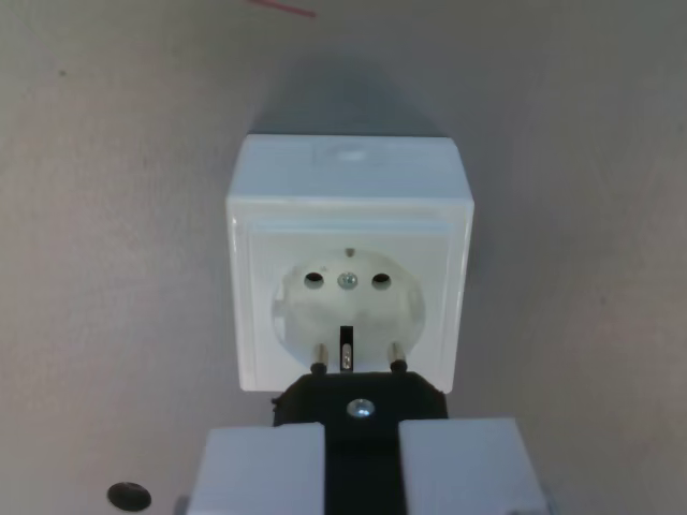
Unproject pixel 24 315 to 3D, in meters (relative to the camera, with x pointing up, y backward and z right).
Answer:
(-0.019, -0.230, -0.113)

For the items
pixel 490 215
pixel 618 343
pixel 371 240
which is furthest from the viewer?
pixel 618 343

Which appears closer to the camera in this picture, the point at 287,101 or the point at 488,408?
the point at 287,101

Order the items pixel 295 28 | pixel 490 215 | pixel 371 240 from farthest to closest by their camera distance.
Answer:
pixel 490 215 → pixel 295 28 → pixel 371 240

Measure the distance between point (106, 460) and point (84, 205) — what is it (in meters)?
0.113

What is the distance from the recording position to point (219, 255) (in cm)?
21.8

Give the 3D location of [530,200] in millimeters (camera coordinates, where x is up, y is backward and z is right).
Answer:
(20, -208, 59)

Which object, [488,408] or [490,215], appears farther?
[488,408]

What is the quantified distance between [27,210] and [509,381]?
177 millimetres

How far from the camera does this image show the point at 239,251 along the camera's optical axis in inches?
6.33

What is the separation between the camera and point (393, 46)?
0.185 m

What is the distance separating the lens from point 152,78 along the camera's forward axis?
7.46 inches

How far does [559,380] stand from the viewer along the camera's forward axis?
0.244m

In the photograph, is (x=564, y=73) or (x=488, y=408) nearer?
(x=564, y=73)

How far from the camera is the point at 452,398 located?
247 millimetres

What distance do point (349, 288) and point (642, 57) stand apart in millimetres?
106

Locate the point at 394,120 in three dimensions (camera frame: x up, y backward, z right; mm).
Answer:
(43, -195, 14)

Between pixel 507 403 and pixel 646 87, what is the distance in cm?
12.3

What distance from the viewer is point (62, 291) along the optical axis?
0.225 meters

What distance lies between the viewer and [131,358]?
23.9 centimetres

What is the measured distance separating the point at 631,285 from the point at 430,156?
0.092 meters

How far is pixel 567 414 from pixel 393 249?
13.3 cm

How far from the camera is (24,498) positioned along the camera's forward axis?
27.5cm
